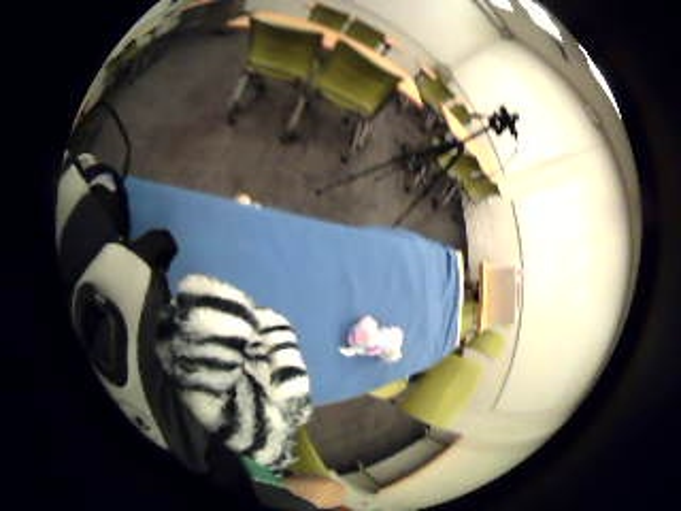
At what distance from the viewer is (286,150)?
1.053 meters

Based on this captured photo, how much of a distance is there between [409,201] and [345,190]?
76.5 cm

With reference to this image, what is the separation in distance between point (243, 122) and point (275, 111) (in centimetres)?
29.2

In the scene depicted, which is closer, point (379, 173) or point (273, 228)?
point (273, 228)

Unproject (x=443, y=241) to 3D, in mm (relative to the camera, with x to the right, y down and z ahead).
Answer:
(1223, -53, 1816)

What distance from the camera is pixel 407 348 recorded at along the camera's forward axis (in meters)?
0.442

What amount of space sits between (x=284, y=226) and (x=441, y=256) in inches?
22.65

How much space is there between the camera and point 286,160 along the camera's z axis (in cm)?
104.8

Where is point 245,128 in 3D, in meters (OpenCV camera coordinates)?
(-0.760, -0.892, 0.910)

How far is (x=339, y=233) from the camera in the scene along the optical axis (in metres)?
0.372

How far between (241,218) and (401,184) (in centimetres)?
163.5

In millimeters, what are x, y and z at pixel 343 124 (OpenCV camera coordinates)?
(-20, -1187, 1331)

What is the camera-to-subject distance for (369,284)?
396mm

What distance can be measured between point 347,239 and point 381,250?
4.22 inches

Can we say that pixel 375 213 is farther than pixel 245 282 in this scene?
Yes

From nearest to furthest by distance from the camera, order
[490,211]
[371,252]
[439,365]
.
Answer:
[371,252] → [439,365] → [490,211]

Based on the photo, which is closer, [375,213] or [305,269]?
[305,269]

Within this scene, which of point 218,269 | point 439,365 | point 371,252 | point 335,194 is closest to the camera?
point 218,269

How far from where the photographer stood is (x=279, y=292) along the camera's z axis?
29.0cm

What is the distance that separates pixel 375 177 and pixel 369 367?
1444mm

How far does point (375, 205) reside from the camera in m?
1.378

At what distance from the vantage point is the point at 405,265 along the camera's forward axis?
1.533ft

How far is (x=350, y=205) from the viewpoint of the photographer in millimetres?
1256
